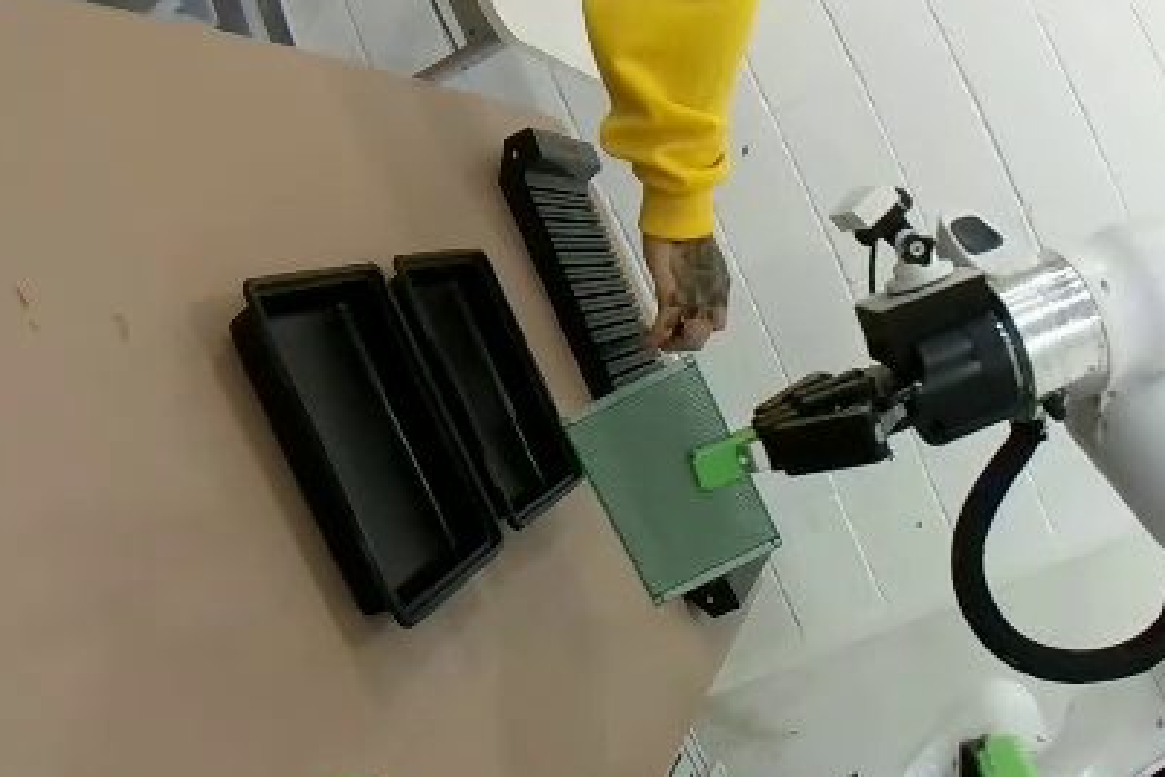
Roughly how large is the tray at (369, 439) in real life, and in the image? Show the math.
Real span ≈ 18.8 cm
Edges: (293, 277), (442, 597)
Span in pixels = sqrt((442 - 293)^2 + (597 - 277)^2) = 353 px
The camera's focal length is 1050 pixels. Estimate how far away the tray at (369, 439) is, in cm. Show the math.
Depth = focal length * real span / span in pixels = 1050 * 18.8 / 353 = 55.9 cm
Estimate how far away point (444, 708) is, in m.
0.55
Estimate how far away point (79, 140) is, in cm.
42.2
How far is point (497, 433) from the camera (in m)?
0.72
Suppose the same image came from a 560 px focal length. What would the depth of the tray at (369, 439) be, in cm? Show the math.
Depth = focal length * real span / span in pixels = 560 * 18.8 / 353 = 29.8 cm
